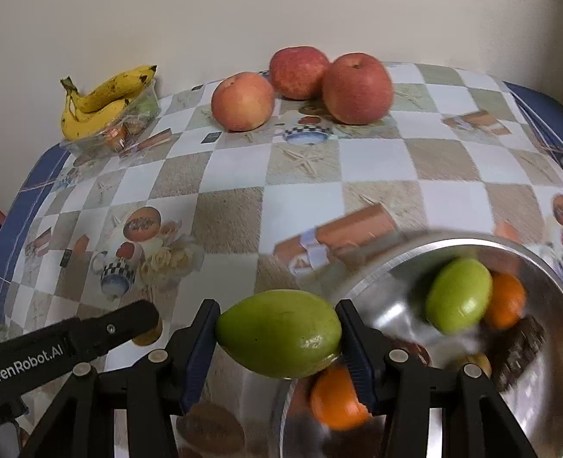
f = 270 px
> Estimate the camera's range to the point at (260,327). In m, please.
0.091 meters.
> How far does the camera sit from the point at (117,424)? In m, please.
0.144 meters.
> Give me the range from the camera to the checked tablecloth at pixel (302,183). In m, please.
0.224 meters.
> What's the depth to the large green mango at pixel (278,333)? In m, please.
0.089 meters.
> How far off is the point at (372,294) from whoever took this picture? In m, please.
0.150 meters.
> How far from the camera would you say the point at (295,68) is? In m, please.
0.268 meters.
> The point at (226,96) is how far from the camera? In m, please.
0.253 meters.
